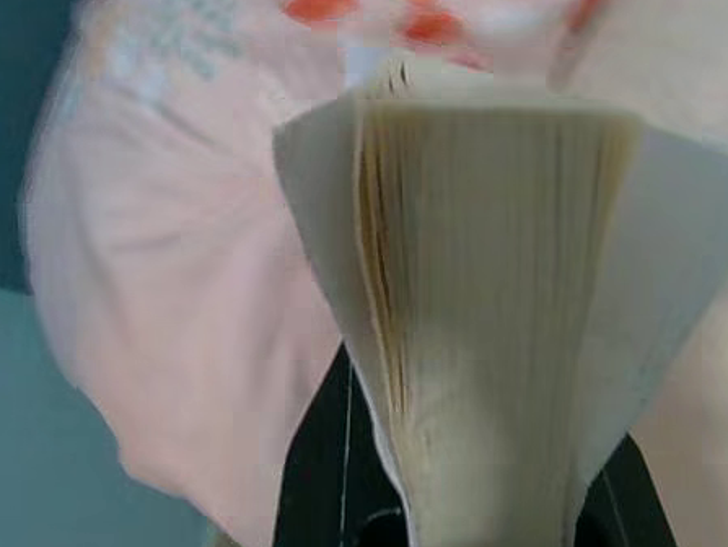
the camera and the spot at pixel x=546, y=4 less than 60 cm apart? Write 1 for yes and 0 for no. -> 1
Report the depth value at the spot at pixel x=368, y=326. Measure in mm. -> It's about 62 mm away.
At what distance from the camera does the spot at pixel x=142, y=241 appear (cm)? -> 26.6 cm or so.
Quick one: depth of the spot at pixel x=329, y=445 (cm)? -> Maybe 7.2 cm.
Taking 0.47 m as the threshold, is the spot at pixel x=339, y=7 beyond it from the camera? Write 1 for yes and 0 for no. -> 0
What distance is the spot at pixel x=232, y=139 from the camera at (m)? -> Roughly 0.249 m.
